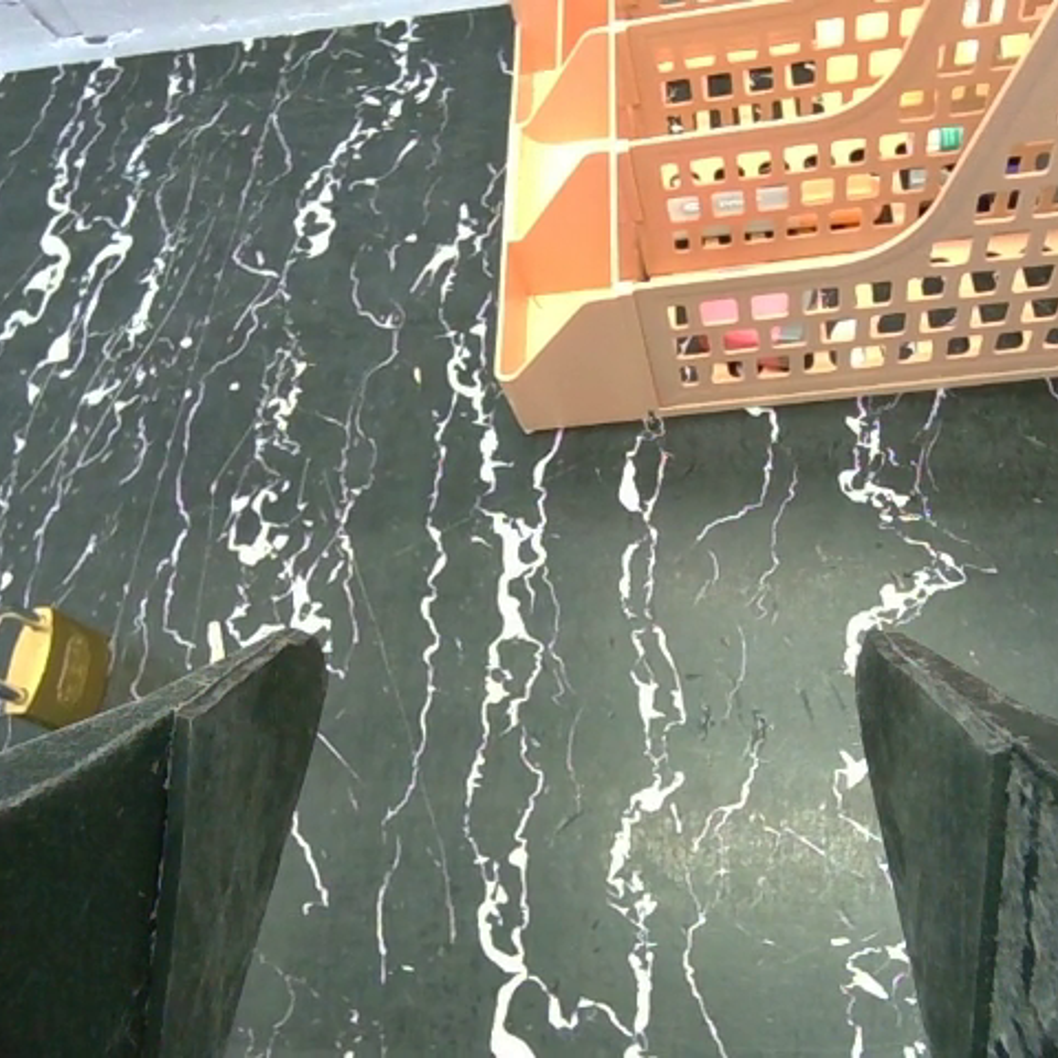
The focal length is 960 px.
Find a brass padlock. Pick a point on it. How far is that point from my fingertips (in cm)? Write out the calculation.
Where the fingertips would meet: pixel (583, 652), depth ~ 14.9 cm
Brass padlock: pixel (51, 688), depth ~ 40.6 cm
Forward = object depth - fingertip depth = 40.6 - 14.9 = 25.7 cm
Right of the fingertips ~ -24.2 cm
Down from the fingertips ~ 4.7 cm
Total distance = sqrt(forward**2 + right**2 + down**2) = sqrt(25.7**2 + (-24.2)**2 + 4.7**2) = 35.6 cm
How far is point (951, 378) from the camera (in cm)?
43.1
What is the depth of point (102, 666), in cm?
43.6
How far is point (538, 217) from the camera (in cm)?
44.5
